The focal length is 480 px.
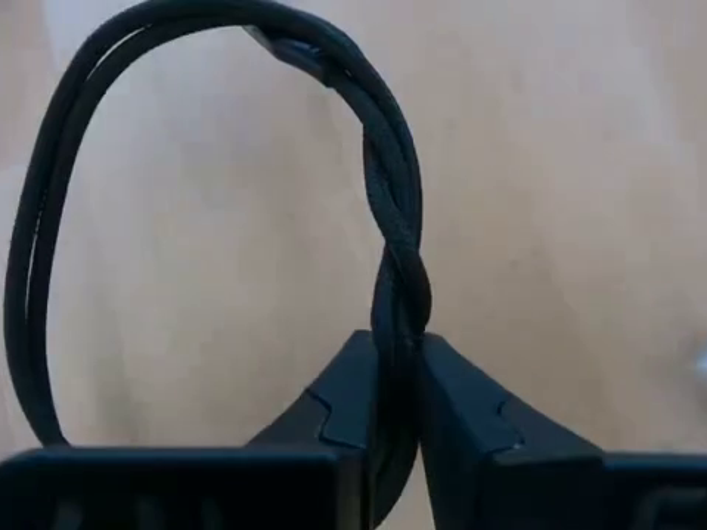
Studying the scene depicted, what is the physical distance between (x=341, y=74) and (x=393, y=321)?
56 millimetres

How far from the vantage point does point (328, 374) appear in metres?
0.081

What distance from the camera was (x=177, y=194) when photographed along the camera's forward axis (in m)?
0.165

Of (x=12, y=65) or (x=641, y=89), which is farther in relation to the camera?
(x=12, y=65)

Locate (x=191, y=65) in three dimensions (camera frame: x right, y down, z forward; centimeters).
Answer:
(-5.8, -7.1, 17.1)

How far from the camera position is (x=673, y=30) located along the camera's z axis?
14.2 centimetres

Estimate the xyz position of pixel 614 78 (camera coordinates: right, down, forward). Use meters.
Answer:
(0.078, -0.056, 0.144)

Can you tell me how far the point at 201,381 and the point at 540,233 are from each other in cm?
11.6

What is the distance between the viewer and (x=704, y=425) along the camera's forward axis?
0.419ft

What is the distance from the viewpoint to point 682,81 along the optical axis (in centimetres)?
14.0

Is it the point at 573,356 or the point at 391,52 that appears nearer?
the point at 573,356

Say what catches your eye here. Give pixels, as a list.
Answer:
- cable (92, 222)

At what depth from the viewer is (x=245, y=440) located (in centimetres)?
15.0

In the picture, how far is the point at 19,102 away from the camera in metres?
0.183

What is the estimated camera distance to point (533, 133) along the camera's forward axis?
0.146 metres

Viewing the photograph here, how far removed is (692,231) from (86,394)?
0.197 meters

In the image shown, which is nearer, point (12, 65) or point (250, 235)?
point (250, 235)

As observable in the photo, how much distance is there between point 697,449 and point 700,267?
0.161 ft
